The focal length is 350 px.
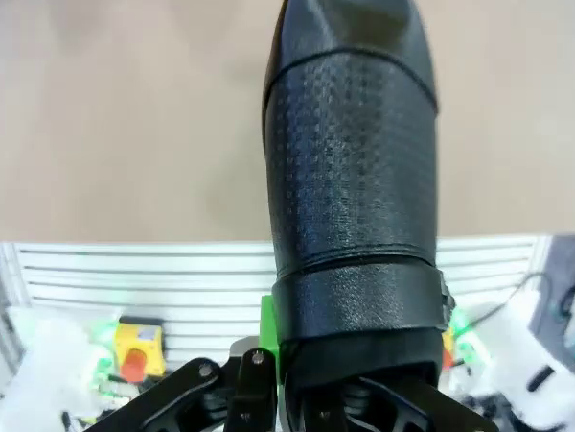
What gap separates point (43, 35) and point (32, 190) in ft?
0.541

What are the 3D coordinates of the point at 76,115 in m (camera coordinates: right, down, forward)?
(-0.205, -0.098, 0.285)

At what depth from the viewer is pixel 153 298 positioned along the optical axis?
0.514m

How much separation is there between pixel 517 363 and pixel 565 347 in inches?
91.30

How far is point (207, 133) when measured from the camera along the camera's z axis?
1.016ft

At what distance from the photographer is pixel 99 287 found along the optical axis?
0.499m

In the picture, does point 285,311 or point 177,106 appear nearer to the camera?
point 285,311

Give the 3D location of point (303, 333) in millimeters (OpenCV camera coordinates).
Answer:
(5, 35, 101)

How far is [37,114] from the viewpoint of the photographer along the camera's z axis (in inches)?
10.94

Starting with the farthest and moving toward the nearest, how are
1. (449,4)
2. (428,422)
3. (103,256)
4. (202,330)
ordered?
(202,330), (103,256), (449,4), (428,422)

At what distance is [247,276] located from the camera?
0.518 metres

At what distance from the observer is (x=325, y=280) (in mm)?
101

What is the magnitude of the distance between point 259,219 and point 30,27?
32.0 cm

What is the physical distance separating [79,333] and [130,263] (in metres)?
0.169

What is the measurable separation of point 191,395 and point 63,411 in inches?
18.73

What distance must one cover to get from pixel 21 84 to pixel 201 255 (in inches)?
13.33

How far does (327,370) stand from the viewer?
0.308 ft

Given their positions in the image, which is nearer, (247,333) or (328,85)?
(328,85)

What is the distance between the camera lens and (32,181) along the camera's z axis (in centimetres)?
29.9

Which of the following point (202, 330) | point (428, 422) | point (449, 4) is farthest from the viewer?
point (202, 330)

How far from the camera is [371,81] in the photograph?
0.362 feet

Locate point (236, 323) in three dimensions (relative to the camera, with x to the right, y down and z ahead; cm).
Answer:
(-8.3, 17.4, 54.5)

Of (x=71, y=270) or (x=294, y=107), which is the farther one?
(x=71, y=270)
